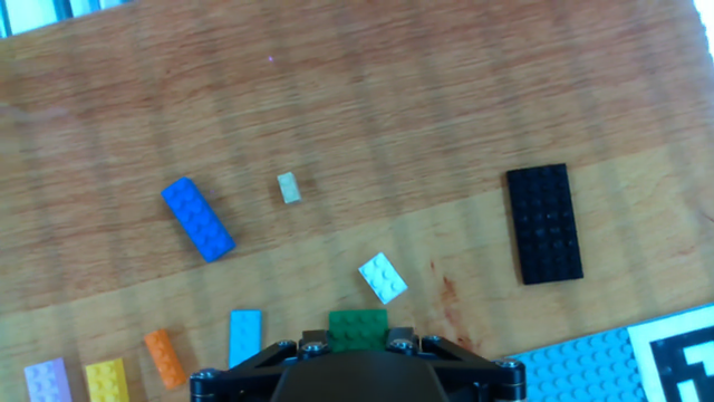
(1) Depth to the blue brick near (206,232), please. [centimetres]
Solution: about 27.5 centimetres
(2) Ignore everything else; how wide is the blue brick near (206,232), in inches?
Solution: about 0.7 inches
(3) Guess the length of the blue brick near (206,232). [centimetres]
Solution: about 4.8 centimetres
